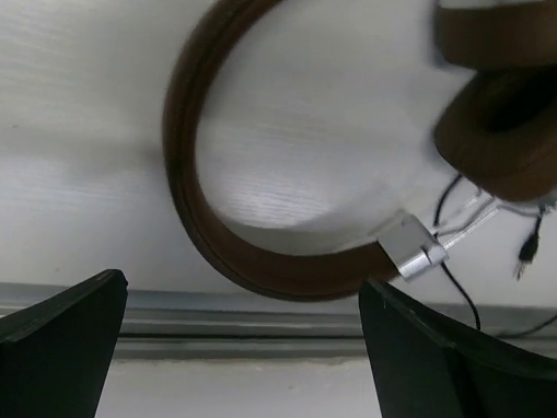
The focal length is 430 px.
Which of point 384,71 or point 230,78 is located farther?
point 384,71

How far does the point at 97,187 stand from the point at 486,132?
0.580 feet

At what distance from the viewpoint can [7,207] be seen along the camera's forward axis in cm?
18.4

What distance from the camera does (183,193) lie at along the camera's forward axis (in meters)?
0.183

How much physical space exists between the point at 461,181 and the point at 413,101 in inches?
2.49

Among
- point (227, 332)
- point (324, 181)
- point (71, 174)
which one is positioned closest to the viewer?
point (71, 174)

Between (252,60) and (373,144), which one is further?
(373,144)

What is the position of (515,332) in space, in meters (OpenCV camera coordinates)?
(0.186, 0.097, 0.340)

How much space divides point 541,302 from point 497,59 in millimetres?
238

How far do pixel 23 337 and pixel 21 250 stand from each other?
12.8cm

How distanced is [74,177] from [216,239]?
0.069 metres

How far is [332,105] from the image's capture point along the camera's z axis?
214 mm

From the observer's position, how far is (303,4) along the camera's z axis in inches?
7.52

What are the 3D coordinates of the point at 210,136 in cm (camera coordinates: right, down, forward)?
(-3.2, -3.4, 20.1)

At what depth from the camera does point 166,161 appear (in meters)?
0.177

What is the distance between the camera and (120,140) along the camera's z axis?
189mm

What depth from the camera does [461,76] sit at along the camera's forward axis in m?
0.230

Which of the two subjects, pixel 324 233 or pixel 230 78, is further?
pixel 324 233

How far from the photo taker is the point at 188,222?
0.616 feet

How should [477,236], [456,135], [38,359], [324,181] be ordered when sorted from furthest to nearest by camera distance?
[477,236], [324,181], [456,135], [38,359]

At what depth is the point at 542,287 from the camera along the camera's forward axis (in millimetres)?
325

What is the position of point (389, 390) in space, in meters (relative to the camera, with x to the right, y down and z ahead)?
(0.030, 0.049, 0.115)

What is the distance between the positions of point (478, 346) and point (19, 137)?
0.182 meters
